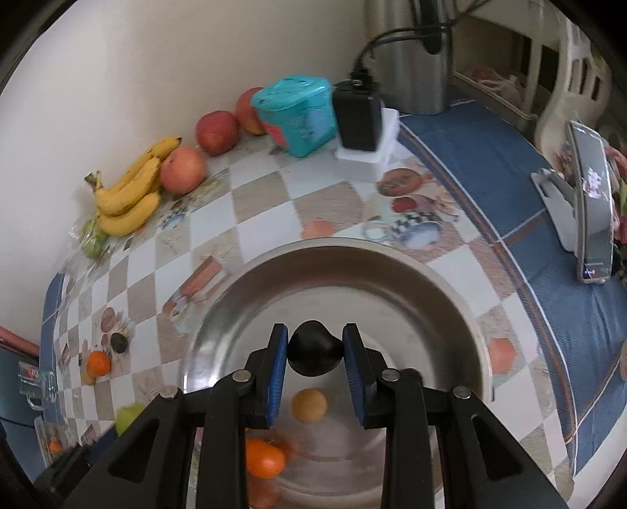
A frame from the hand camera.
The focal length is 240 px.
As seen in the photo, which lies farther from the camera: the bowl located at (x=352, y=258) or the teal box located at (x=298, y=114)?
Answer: the teal box
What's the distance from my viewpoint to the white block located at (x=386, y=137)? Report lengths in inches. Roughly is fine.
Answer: about 9 in
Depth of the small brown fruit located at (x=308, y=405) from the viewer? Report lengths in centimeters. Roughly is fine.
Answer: about 15 cm
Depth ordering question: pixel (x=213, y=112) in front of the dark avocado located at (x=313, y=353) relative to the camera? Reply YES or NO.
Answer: NO
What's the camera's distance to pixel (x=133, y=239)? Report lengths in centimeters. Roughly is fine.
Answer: about 32 cm
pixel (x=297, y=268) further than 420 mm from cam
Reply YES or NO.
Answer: NO
